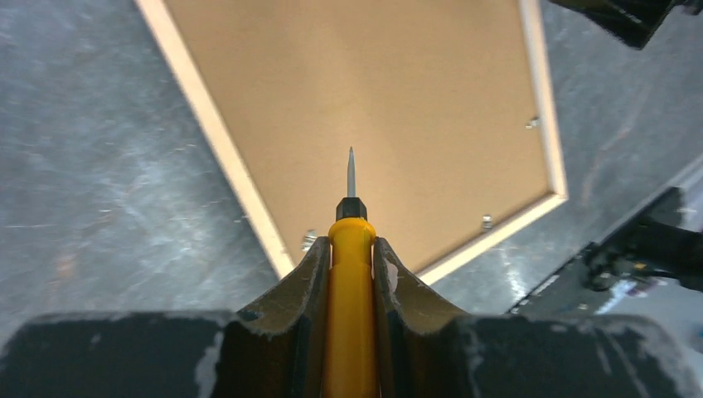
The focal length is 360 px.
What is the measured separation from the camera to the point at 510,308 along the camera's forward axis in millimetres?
463

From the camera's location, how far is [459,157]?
36.7 cm

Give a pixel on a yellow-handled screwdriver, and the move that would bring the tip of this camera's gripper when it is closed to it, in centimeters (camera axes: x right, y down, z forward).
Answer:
[351,315], offset (0.0, 1.6, -4.2)

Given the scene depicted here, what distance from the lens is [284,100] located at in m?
0.290

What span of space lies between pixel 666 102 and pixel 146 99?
2.062 ft

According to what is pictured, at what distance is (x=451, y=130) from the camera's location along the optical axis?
0.356 m

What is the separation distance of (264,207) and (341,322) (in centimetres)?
21.3

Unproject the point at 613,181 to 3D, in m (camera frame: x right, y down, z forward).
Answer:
(0.348, -0.026, 0.483)

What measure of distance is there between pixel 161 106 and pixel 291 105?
97 mm

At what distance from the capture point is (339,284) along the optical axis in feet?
0.385

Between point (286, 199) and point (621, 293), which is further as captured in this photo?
point (621, 293)

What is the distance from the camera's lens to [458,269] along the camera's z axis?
416mm

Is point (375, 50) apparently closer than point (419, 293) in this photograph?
No

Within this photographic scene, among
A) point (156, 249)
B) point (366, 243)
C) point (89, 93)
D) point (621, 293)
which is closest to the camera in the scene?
point (366, 243)

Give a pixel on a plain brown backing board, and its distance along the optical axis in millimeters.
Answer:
(373, 99), 318 millimeters

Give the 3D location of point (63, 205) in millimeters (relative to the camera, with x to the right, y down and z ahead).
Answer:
(-215, 4, 259)

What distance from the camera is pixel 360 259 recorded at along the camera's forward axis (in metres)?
0.128

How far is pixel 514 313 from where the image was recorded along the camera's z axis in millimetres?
466

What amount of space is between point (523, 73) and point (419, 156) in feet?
0.485
